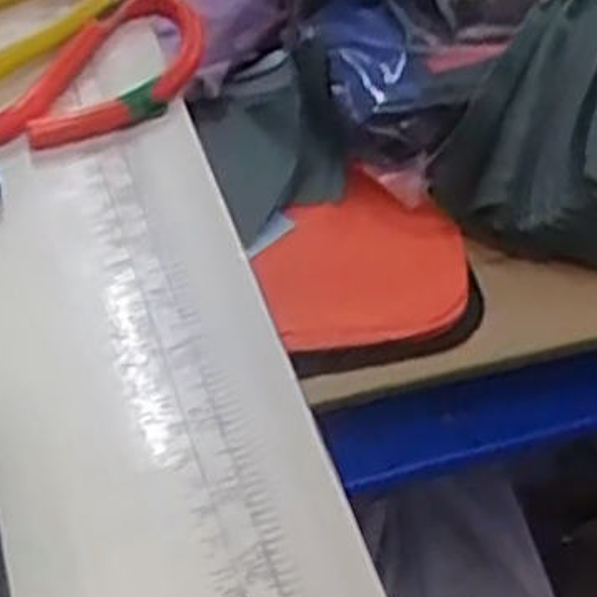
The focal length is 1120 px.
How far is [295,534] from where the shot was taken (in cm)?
30.2

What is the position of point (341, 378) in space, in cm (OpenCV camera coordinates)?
(2.4, 4.5, 63.0)

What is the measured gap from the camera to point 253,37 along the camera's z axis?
2.765ft

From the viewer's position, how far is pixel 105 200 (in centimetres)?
39.7

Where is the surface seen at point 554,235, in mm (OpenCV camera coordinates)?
(153, -37, 705)

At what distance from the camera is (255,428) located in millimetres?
328

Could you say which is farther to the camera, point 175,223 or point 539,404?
point 539,404

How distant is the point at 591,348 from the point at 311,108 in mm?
239

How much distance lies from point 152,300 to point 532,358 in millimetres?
351

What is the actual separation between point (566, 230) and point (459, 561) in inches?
9.61

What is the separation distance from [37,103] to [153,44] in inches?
3.00

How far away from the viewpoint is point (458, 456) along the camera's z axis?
2.114 feet

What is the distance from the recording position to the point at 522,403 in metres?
0.659

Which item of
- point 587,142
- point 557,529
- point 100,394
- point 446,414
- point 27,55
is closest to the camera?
point 100,394

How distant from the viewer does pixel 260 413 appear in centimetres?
33.1

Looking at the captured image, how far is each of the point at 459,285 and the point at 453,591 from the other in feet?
0.762

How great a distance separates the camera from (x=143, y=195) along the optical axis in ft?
1.308

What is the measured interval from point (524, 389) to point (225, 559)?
393 mm

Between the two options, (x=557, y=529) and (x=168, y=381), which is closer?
(x=168, y=381)

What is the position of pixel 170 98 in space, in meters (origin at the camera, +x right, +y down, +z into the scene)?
(-0.049, -0.075, 0.434)

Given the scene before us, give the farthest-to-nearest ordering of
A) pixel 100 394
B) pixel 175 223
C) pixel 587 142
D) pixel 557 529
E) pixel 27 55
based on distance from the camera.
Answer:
pixel 557 529
pixel 587 142
pixel 27 55
pixel 175 223
pixel 100 394

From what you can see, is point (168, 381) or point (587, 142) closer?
point (168, 381)

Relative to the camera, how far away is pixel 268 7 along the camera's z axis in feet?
2.804
